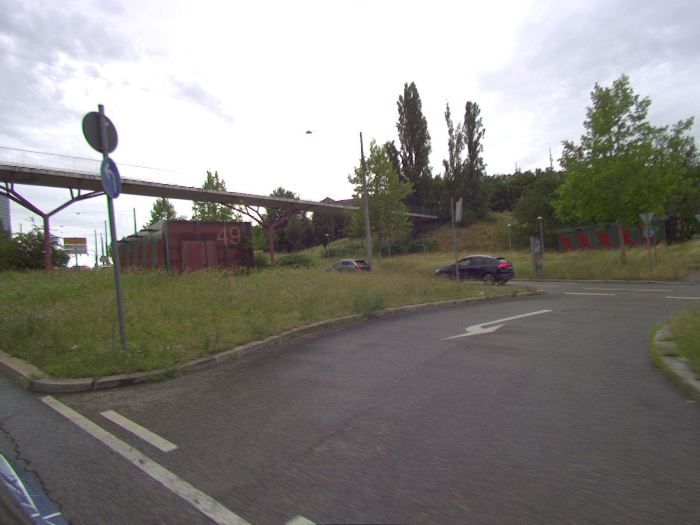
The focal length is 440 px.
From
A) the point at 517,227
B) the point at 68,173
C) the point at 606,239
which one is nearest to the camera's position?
the point at 68,173

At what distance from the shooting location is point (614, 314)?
33.5ft

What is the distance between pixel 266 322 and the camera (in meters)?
9.75

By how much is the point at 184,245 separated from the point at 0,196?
21.2m

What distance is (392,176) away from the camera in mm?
38320

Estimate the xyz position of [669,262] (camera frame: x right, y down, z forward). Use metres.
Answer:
(20.36, -0.03, 27.23)

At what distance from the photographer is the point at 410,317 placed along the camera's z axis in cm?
1099

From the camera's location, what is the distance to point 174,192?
38.5 metres

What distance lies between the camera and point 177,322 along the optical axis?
31.0ft

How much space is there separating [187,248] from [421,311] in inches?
514

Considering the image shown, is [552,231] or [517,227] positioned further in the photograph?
[517,227]

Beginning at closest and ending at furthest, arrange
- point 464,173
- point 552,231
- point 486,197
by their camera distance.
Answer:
1. point 552,231
2. point 486,197
3. point 464,173

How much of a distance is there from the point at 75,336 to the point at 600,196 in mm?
27015

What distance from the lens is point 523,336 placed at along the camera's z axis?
7.83 metres

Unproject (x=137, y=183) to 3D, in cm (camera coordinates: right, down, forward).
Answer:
(-1728, -631, 3610)

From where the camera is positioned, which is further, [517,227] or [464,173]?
[464,173]

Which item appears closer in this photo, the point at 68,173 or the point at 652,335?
the point at 652,335

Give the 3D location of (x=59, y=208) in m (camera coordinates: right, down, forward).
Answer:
(-21.75, -3.90, 33.39)

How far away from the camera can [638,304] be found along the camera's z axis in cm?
1181

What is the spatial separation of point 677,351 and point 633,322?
381 centimetres

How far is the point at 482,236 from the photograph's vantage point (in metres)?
59.6

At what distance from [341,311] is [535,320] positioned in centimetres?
474

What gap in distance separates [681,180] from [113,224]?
95.2 ft
